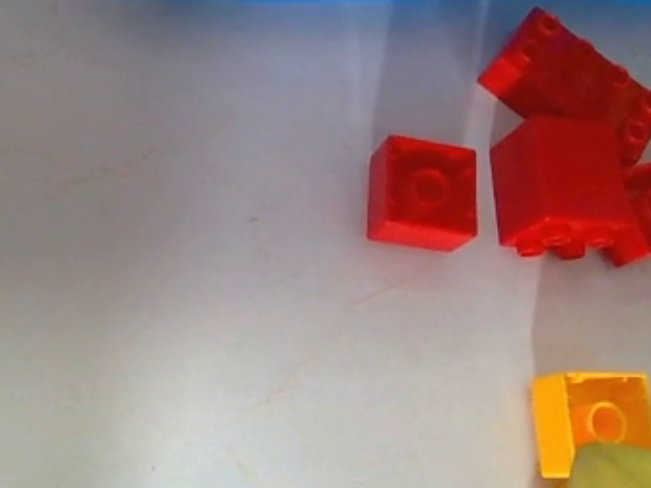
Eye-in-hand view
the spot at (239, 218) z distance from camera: 257 millimeters
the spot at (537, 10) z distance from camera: 294 millimeters
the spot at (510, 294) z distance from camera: 278 millimeters
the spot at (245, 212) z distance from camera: 258 millimeters
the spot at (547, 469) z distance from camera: 256 millimeters
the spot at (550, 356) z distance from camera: 275 millimeters
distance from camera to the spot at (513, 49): 288 millimeters
